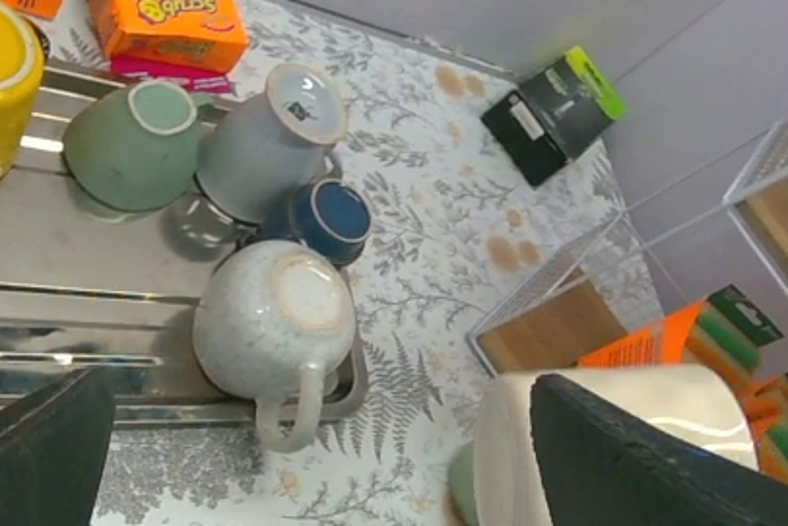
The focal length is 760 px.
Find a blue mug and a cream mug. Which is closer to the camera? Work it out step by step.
Blue mug: pixel (327, 214), depth: about 50.8 cm
Cream mug: pixel (274, 315), depth: about 44.3 cm
Depths: 44.3 < 50.8
Answer: cream mug
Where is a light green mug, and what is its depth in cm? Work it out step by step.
Location: (132, 146)
Opposite edges: (71, 172), (201, 128)
Span in pixels = sqrt((201 - 71)^2 + (172 - 128)^2) = 137 px
Real span: about 9.1 cm
Distance = focal length * real span / span in pixels = 760 * 9.1 / 137 = 50.5 cm
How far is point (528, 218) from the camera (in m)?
0.78
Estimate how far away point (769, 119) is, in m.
0.82
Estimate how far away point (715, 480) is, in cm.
9.1
